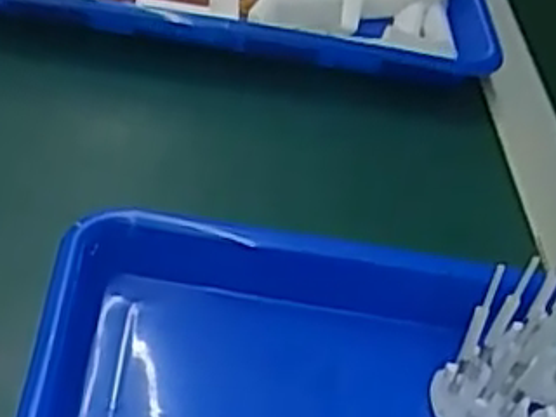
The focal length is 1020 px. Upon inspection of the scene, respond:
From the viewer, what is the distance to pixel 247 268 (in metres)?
0.455

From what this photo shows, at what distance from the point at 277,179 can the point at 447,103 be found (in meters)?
0.112

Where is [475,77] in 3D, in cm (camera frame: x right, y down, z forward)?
(11.4, -7.6, 62.9)

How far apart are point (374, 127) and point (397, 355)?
19.3cm

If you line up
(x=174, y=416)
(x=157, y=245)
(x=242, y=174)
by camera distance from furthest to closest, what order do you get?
(x=242, y=174), (x=157, y=245), (x=174, y=416)

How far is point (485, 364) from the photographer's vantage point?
42.2cm

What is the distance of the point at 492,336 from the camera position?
0.422m

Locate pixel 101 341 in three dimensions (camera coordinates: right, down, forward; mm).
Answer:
(-74, 56, 423)

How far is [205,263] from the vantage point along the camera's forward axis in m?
0.451

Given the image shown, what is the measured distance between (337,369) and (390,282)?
46mm

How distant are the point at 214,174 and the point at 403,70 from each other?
13.9cm

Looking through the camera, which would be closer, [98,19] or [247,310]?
[247,310]

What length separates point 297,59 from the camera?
623 mm

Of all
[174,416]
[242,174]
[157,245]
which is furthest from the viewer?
[242,174]

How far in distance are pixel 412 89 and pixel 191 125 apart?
14.1 centimetres

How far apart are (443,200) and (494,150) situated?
41 mm

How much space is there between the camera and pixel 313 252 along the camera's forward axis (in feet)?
1.497

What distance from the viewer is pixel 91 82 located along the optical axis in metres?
0.575

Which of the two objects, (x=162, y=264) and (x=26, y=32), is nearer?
(x=162, y=264)

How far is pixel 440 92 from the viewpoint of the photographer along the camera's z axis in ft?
2.062

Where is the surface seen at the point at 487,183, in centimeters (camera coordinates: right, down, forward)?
(12.0, -1.4, 61.7)

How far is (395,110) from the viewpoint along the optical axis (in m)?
0.619

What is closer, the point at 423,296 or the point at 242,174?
the point at 423,296
